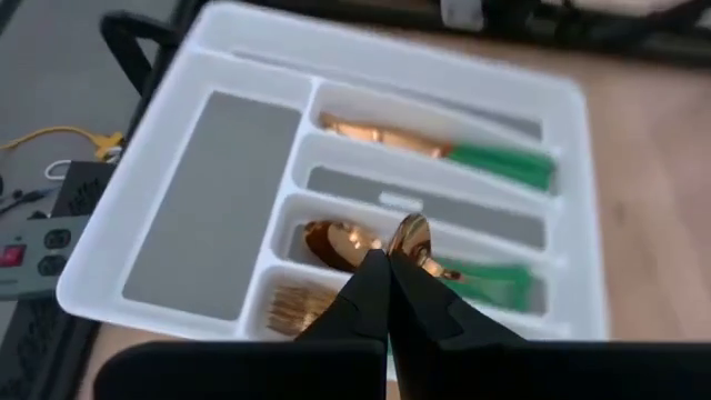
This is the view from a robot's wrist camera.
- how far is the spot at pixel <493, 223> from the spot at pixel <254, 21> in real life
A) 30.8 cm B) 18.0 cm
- A
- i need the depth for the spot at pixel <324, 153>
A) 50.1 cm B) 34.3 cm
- B
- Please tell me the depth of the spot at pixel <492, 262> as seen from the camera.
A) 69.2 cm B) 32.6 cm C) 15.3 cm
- B
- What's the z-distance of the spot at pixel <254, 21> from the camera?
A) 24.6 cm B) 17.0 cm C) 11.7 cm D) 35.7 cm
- D
